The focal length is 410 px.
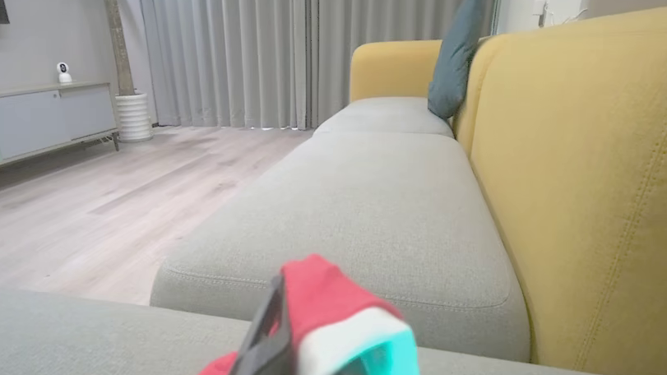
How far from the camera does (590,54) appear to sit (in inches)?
22.55

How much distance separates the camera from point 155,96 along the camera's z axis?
403.3 centimetres

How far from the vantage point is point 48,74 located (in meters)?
2.790

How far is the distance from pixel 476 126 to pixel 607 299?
39.49 inches

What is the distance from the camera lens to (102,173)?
7.939 feet

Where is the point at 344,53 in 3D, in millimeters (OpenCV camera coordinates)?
(77, -1106, 3643)

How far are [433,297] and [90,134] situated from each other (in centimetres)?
291.2

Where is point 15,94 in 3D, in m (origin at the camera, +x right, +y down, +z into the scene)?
(-1.777, -0.529, 2.180)

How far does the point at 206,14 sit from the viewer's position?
3.740 meters

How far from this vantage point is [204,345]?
0.365 meters

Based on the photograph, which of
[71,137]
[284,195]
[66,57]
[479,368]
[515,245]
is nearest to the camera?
[479,368]

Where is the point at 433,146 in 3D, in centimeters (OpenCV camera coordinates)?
(30.1, -11.9, 131.0)

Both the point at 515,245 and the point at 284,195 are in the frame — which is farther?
the point at 284,195

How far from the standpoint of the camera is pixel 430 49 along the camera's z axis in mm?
2645

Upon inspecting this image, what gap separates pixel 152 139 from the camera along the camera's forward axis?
3.465 meters

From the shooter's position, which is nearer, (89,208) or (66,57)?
(89,208)

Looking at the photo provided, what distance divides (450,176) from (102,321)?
81.9 centimetres

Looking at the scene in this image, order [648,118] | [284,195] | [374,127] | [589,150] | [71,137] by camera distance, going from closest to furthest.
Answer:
[648,118] → [589,150] → [284,195] → [374,127] → [71,137]

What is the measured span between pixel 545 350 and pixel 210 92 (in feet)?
12.690

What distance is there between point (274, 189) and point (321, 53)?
3.026 meters

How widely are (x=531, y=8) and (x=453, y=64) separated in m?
0.870

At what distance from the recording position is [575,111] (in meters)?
0.555
